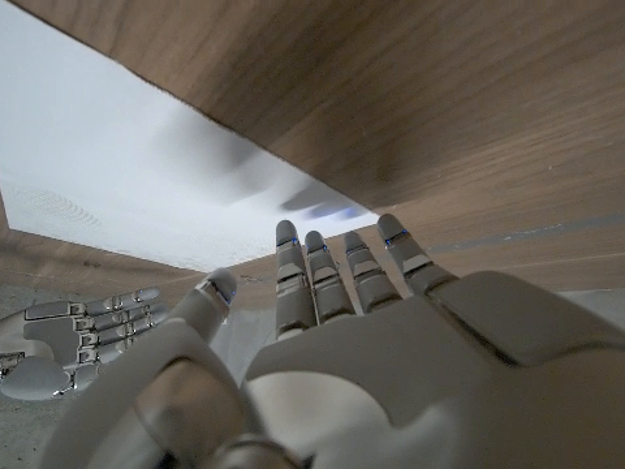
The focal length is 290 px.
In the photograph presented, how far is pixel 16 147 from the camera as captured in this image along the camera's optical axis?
0.152 m

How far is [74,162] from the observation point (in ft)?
0.537

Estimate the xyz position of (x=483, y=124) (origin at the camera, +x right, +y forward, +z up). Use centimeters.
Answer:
(7.3, 13.4, 4.4)

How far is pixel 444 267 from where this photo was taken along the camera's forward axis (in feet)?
1.112

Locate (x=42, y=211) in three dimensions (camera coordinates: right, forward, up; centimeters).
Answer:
(-23.8, 23.4, 1.8)

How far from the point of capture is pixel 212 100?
12.1 centimetres

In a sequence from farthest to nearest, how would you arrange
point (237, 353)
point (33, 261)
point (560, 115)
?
point (237, 353) > point (33, 261) > point (560, 115)

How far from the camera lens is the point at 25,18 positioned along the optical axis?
0.089 metres

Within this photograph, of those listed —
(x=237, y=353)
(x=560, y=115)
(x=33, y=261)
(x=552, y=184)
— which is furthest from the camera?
(x=237, y=353)

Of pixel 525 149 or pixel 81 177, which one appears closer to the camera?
pixel 525 149

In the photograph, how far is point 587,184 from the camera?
0.576 ft

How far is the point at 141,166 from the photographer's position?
0.166m

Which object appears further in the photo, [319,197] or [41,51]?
[319,197]

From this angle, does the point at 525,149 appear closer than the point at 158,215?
Yes

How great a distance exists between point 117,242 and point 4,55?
24.1 centimetres

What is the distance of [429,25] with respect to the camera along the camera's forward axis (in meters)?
0.095

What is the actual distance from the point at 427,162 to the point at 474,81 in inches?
1.91

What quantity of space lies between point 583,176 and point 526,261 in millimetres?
162

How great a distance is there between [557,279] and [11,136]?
0.503 meters

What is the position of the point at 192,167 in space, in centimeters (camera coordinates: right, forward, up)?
(-7.2, 16.6, 3.6)

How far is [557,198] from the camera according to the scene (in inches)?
7.53

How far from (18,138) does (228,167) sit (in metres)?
0.112

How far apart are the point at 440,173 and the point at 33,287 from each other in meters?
0.971
